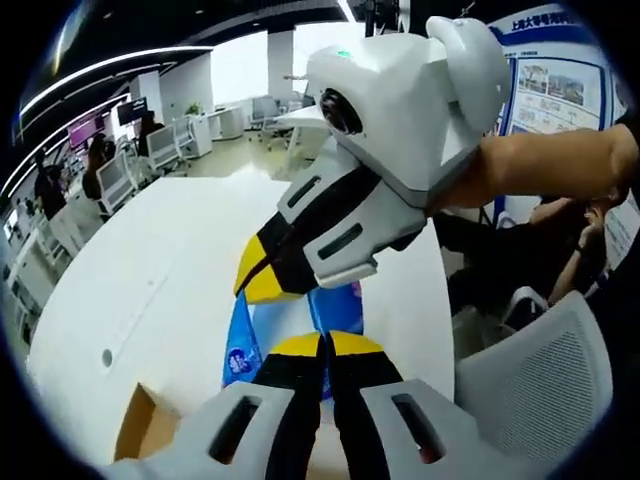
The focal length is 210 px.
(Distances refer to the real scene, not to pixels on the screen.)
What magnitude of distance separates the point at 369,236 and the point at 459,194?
0.058 metres

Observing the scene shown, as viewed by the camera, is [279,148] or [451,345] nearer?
[451,345]

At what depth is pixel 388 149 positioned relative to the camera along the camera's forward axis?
6.7 centimetres

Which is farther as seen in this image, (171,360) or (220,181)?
(220,181)

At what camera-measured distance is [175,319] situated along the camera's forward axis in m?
0.289

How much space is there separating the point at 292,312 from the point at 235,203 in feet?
1.730

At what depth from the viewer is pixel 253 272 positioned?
5.06 inches

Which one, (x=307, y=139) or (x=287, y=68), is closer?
(x=307, y=139)

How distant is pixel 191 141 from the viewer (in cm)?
290.8

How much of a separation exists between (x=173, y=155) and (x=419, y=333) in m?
3.239

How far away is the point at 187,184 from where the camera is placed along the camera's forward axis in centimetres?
69.3

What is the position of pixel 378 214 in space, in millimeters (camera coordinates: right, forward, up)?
(24, 96, 11)

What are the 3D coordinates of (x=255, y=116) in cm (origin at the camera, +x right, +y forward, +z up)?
(-142.4, 355.0, 242.5)

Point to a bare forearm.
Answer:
(544, 159)

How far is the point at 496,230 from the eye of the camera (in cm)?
74.2

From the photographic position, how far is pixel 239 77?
362.4 cm

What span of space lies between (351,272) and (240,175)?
2851mm

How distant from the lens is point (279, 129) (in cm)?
330.4
